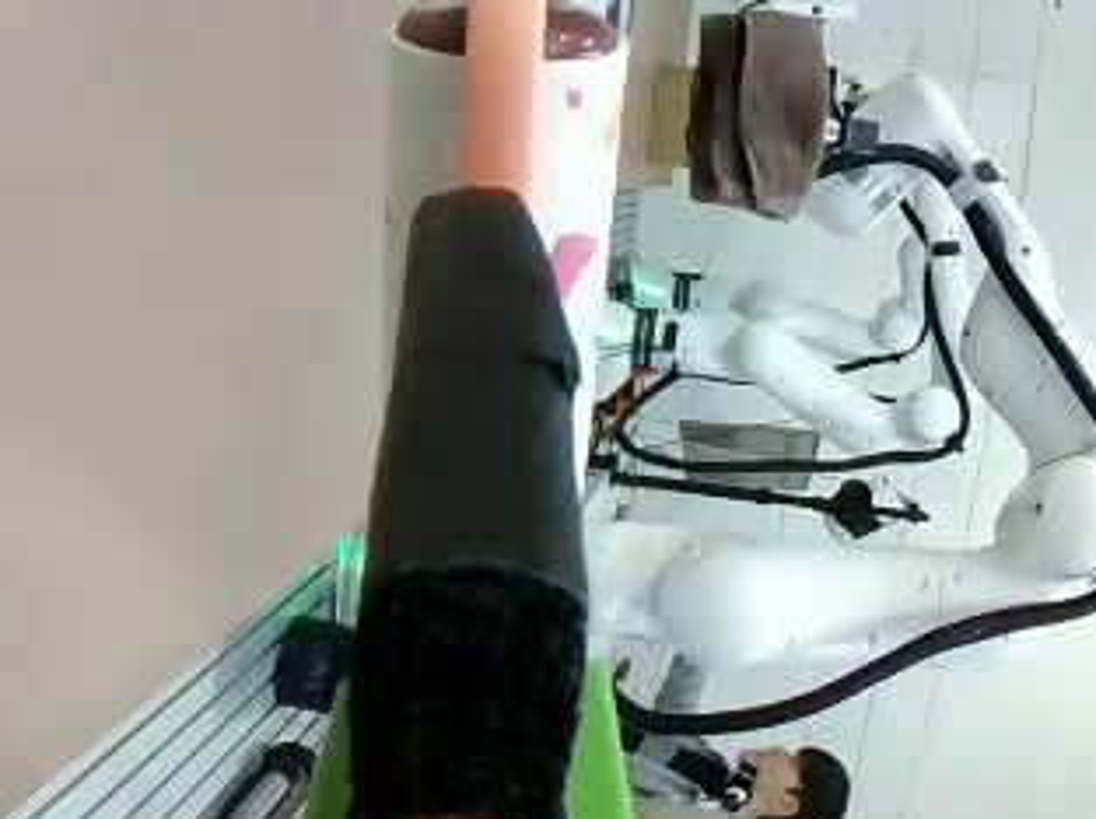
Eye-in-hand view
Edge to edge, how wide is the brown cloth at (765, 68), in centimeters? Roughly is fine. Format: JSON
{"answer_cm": 10}

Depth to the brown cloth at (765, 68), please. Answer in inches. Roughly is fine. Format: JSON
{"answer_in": 35}

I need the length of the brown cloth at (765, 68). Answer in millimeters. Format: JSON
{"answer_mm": 150}

